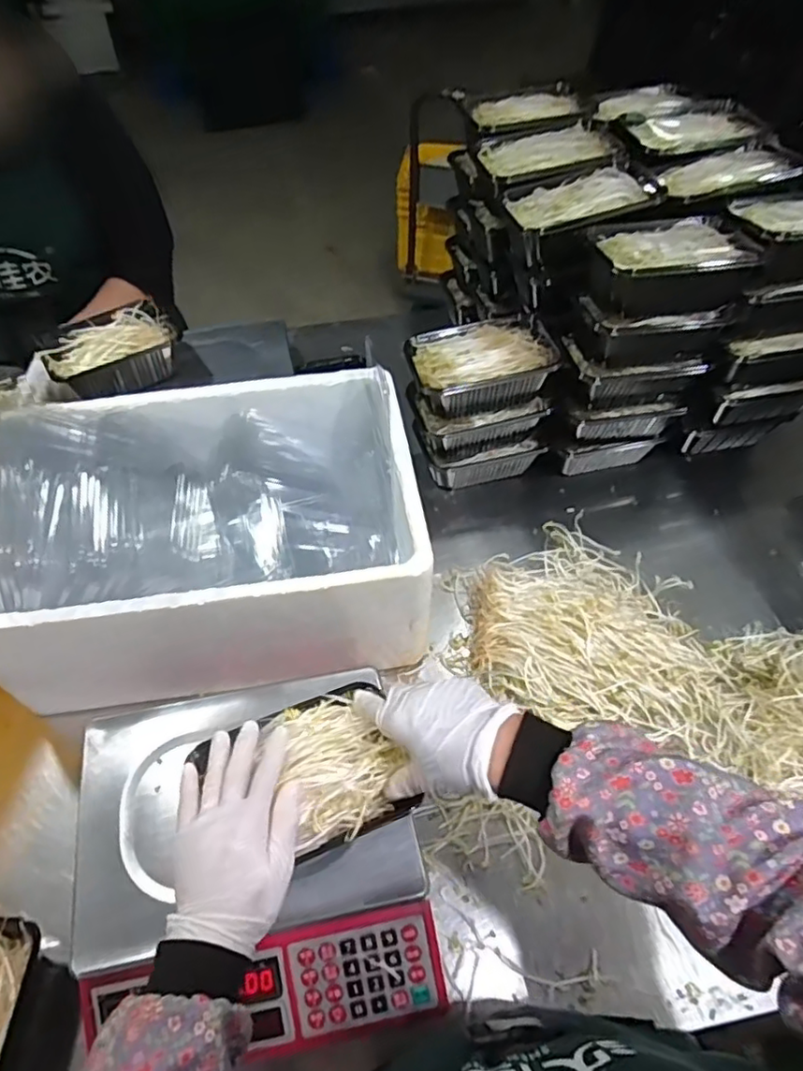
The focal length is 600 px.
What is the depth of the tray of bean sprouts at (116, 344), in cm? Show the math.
Edges: (49, 379), (178, 334)
True size ~ 19.3 cm
Apparent size = sqrt((178 - 49)**2 + (379 - 334)**2) = 137 px
Distance = focal length * true size / apparent size = 600 * 19.3 / 137 = 84.5 cm
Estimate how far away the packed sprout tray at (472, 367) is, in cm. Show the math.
Edges: (414, 380), (557, 350)
True size ~ 19.1 cm
Apparent size = sqrt((557 - 414)**2 + (380 - 350)**2) = 146 px
Distance = focal length * true size / apparent size = 600 * 19.1 / 146 = 78.5 cm
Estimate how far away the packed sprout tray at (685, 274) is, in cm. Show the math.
Edges: (588, 276), (760, 257)
True size ~ 20.1 cm
Apparent size = sqrt((760 - 588)**2 + (276 - 257)**2) = 173 px
Distance = focal length * true size / apparent size = 600 * 20.1 / 173 = 69.7 cm
